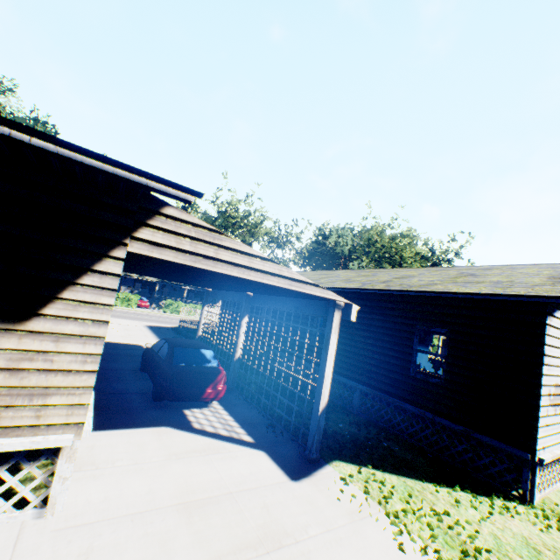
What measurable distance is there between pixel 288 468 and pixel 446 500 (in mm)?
3325

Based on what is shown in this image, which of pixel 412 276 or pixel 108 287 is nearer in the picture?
pixel 108 287

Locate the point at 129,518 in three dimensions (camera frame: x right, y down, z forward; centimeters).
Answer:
(-212, 336, 394)

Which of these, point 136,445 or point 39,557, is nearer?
point 39,557

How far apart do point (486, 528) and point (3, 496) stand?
7.90 m

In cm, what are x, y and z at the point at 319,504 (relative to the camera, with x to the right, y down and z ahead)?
(71, 398, 496)

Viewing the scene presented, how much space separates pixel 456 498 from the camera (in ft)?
19.4

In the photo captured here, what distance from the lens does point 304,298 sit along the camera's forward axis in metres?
8.17

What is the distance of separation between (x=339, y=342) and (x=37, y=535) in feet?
32.4

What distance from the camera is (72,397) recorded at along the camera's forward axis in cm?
383

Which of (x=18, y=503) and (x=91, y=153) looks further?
(x=18, y=503)

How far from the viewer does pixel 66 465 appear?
3.80m

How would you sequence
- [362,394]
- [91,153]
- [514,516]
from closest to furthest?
[91,153], [514,516], [362,394]

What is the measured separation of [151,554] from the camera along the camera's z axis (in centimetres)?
347

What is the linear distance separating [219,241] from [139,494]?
14.0ft

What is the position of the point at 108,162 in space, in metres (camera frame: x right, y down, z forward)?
(-1.82, -1.24, 2.96)

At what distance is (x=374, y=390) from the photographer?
9.77 metres

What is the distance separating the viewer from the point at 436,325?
28.1 feet

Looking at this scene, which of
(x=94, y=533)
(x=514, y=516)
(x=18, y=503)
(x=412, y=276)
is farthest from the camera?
(x=412, y=276)

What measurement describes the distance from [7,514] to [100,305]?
2.79 meters

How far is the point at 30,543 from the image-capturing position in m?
3.33

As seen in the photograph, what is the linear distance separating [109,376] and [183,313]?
3100cm

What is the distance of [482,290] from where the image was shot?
675cm
